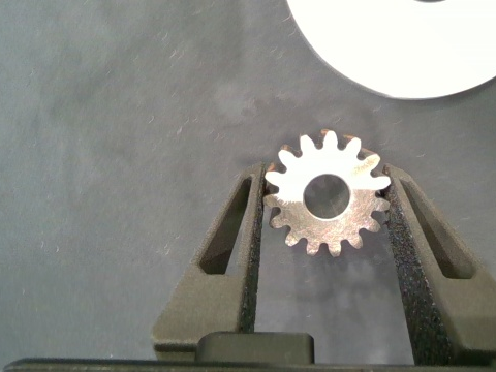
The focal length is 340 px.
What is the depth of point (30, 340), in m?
0.176
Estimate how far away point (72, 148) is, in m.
0.169
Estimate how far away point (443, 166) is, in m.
0.181
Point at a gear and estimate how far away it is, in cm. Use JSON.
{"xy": [328, 160], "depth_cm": 10.6}
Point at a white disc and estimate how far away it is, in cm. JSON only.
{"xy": [420, 50], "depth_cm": 16.7}
